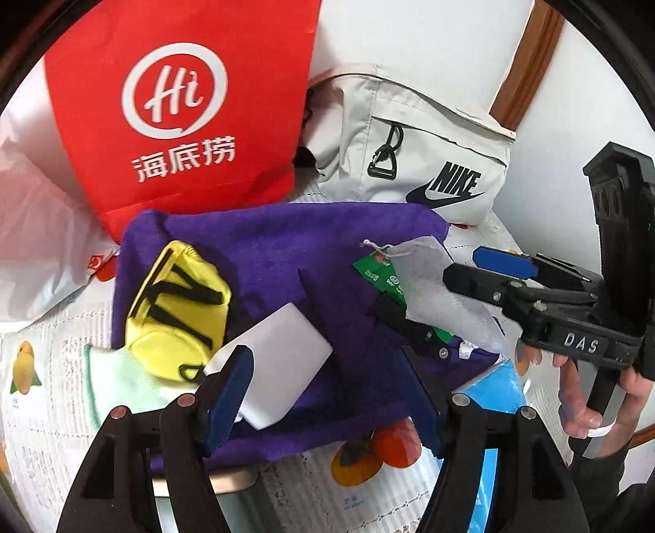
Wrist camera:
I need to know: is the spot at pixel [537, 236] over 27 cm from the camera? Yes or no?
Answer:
Yes
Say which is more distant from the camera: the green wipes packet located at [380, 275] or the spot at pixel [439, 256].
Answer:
It's the green wipes packet located at [380, 275].
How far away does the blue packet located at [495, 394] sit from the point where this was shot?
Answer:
The depth is 15.3 cm.
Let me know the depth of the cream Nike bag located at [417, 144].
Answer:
I'd say 23.0 cm.
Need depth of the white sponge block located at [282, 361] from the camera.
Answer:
Close to 15.0 cm.
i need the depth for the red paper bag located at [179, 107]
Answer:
It's about 13.5 cm away.
